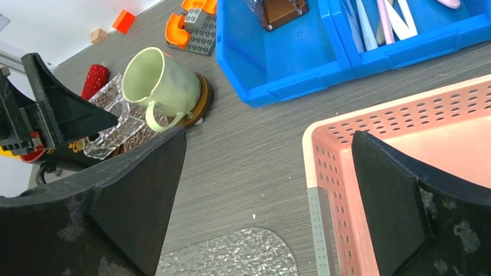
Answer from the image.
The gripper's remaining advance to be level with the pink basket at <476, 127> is 4.1 inches.
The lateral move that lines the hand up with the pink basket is 8.5 inches right.
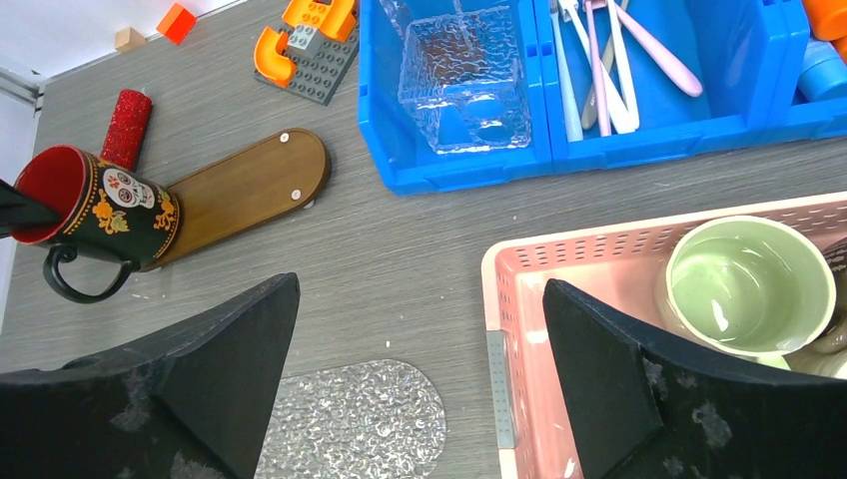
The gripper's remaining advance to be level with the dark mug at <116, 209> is 8.6 inches.
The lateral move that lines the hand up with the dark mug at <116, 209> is 12.3 inches left.
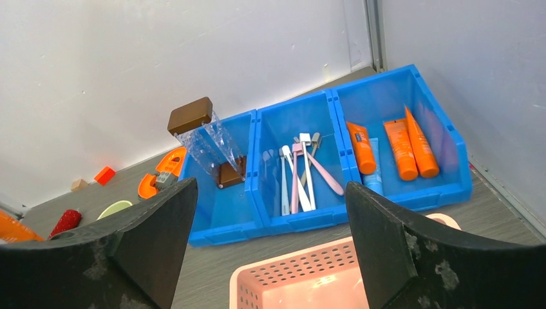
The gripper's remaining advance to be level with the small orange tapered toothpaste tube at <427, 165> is 7.4 inches.
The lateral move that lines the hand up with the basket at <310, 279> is 2.2 inches right.
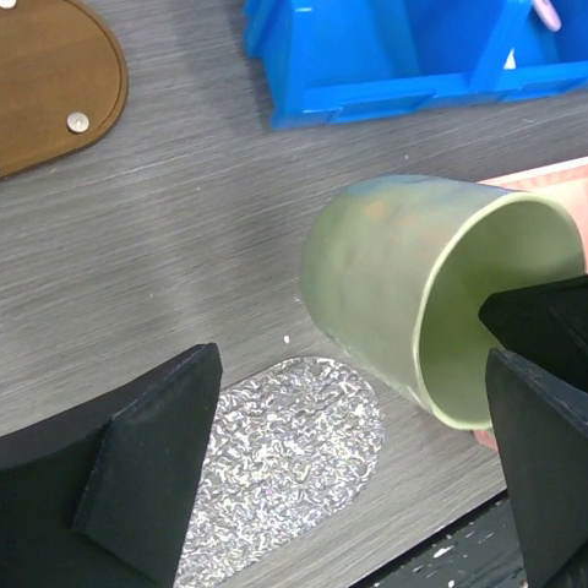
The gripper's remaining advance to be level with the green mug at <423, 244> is 1.6 inches.
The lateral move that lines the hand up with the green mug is 0.9 inches right.
